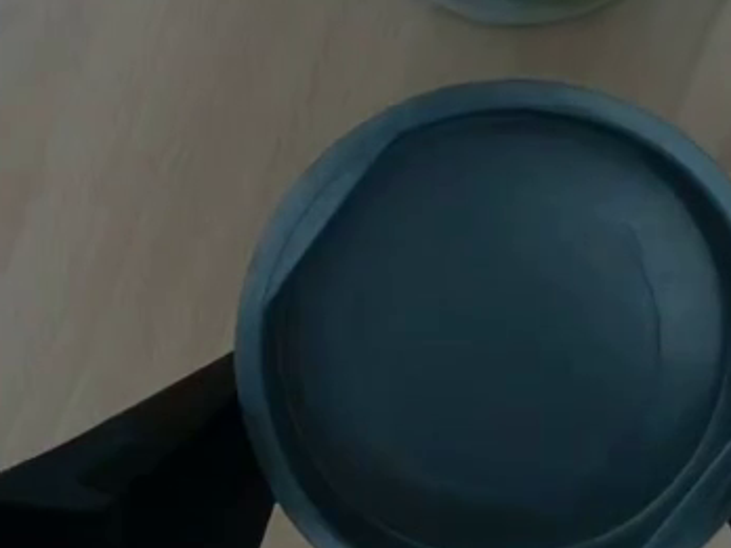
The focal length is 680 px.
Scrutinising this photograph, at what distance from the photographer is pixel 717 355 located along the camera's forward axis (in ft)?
0.258

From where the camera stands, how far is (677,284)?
79mm

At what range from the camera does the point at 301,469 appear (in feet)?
0.280

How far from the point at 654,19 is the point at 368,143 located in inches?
3.84

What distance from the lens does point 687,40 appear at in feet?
0.461

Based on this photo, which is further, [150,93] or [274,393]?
[150,93]

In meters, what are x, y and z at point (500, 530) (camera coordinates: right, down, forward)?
(0.017, 0.033, 0.086)

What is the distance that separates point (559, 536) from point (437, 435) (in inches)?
0.78

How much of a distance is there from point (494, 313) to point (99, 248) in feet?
0.284

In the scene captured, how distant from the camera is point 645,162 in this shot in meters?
0.077

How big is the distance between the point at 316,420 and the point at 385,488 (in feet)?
0.041

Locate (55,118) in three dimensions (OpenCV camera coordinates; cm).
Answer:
(-5.8, -2.9, 13.4)

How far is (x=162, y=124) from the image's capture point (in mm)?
128

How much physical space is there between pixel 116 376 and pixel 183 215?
0.123ft

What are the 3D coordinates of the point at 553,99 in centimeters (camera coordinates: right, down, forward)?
(2.1, -1.9, 7.3)

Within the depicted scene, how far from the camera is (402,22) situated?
114 millimetres

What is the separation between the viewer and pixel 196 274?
5.26 inches

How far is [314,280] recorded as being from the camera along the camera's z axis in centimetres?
8.6
